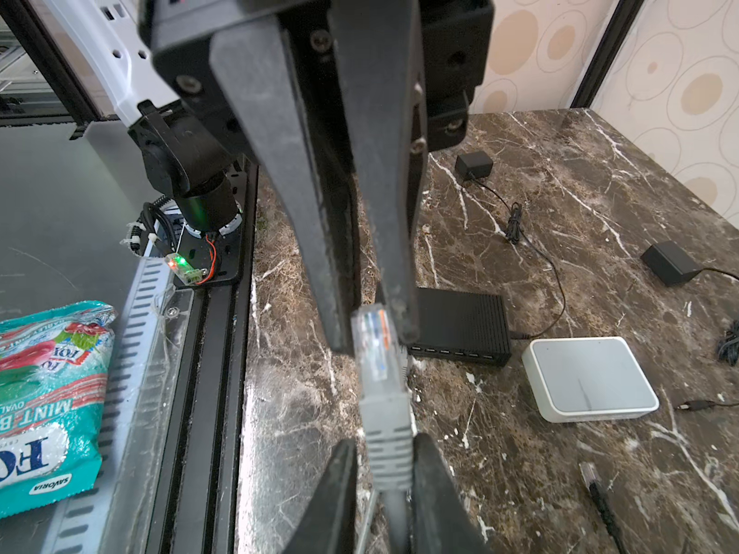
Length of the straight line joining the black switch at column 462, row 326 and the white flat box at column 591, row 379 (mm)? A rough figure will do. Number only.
126

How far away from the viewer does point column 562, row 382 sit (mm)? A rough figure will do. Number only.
281

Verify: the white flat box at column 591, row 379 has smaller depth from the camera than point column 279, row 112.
No.

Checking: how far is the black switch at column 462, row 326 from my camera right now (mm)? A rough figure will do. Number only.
313

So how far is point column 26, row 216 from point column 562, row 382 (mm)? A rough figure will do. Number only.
664

